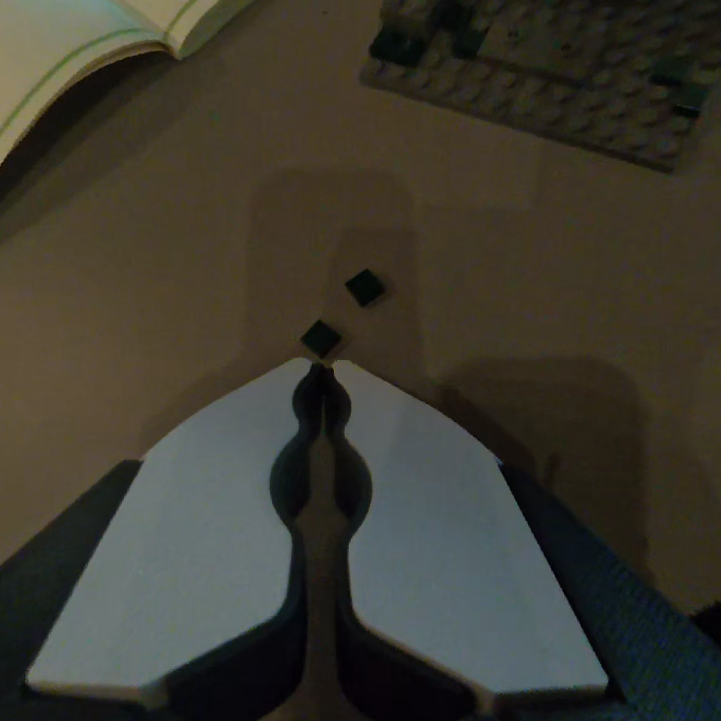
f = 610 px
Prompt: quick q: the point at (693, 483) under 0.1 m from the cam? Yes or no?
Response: No

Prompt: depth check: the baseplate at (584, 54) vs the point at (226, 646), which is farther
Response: The baseplate at (584, 54)

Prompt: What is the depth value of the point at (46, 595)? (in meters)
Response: 0.069 m

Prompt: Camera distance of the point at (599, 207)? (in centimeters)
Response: 17.4 cm

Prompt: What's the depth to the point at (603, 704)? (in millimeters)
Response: 62 mm

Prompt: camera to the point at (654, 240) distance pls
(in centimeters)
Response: 16.8 cm

